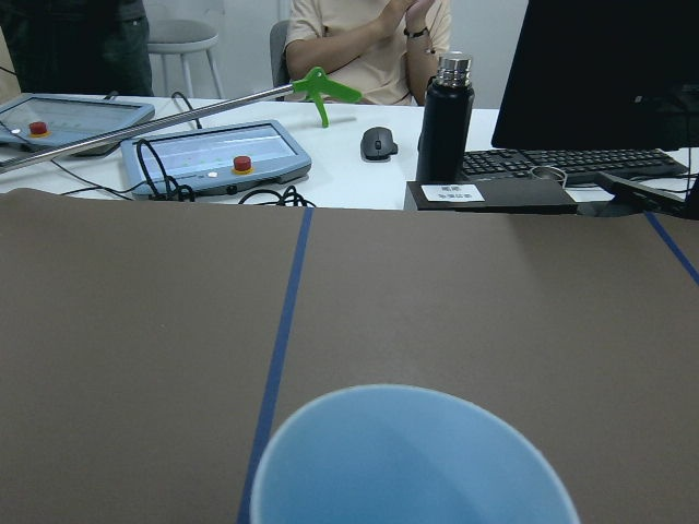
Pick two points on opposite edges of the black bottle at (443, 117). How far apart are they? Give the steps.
True span ~ 6.4 cm
Edges: (424, 114), (468, 122)
Span in pixels = sqrt((468 - 424)**2 + (122 - 114)**2) = 45 px
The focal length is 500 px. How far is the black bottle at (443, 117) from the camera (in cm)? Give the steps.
Depth = focal length * true span / span in pixels = 500 * 6.4 / 45 = 71.1 cm
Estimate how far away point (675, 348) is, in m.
0.420
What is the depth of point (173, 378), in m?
0.378
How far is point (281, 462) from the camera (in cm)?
17.5
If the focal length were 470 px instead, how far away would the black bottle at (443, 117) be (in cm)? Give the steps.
Depth = focal length * true span / span in pixels = 470 * 6.4 / 45 = 66.8 cm
